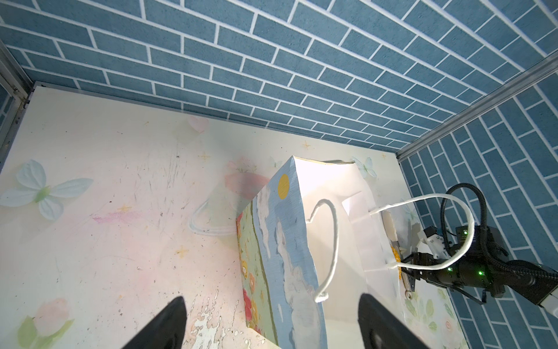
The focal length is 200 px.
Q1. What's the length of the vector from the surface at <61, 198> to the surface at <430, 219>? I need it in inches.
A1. Looks like 43 in.

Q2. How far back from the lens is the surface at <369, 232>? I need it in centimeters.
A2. The depth is 26 cm.

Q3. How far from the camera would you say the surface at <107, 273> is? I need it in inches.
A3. About 13 in from the camera.

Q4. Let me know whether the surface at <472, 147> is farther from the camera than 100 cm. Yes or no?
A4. no

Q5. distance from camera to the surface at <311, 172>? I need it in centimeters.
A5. That's 26 cm.

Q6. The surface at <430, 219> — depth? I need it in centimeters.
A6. 78 cm or so.

